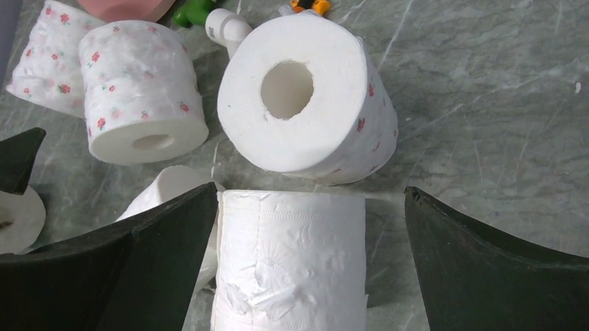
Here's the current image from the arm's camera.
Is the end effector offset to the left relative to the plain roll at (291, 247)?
no
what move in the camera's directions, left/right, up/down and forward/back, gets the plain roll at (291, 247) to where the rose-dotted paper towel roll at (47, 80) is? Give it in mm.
left by 282 mm / up by 138 mm / forward by 146 mm
